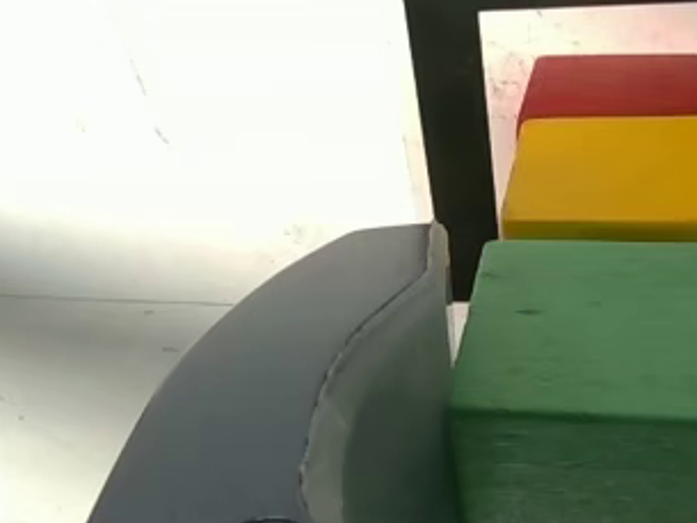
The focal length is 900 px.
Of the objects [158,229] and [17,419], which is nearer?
[158,229]

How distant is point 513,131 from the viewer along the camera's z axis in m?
0.231

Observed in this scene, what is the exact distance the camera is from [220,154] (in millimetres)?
262

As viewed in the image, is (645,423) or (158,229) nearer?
(645,423)

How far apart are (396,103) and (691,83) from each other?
77 mm

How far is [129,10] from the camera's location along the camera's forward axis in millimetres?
244

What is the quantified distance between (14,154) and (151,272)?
0.176 feet

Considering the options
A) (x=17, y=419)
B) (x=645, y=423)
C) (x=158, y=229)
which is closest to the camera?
(x=645, y=423)

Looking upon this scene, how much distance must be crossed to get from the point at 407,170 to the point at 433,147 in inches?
0.42

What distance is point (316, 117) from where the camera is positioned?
24.6 cm

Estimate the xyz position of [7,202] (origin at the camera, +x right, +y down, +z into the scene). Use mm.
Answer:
(-107, -18, 297)

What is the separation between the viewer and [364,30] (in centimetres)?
22.8

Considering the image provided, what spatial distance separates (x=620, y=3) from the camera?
0.205 m

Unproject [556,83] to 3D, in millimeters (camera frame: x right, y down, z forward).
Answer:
(48, -41, 203)

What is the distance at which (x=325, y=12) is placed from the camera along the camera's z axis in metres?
0.228

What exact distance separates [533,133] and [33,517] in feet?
1.042

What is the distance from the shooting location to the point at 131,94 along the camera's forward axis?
25.9 cm

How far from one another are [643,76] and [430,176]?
67 millimetres

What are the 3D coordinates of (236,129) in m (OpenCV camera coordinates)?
(-0.030, -0.036, 0.256)

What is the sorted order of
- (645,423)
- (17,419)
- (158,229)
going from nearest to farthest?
1. (645,423)
2. (158,229)
3. (17,419)

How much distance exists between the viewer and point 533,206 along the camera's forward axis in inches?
6.25

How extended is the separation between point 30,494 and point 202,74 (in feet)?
0.759
